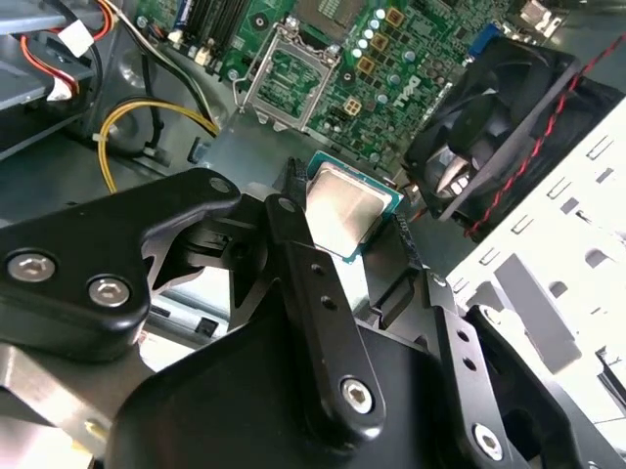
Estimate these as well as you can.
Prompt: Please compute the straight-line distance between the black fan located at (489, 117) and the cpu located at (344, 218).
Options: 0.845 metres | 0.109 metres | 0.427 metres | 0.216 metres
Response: 0.109 metres

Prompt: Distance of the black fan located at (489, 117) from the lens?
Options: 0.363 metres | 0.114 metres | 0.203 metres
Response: 0.203 metres

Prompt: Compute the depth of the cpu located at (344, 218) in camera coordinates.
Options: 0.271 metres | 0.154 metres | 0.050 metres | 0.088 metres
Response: 0.154 metres

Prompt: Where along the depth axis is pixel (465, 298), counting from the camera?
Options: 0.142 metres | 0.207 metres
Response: 0.207 metres

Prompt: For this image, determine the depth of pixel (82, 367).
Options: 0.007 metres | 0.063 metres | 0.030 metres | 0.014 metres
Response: 0.063 metres

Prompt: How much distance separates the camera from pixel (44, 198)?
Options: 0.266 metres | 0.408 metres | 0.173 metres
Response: 0.266 metres

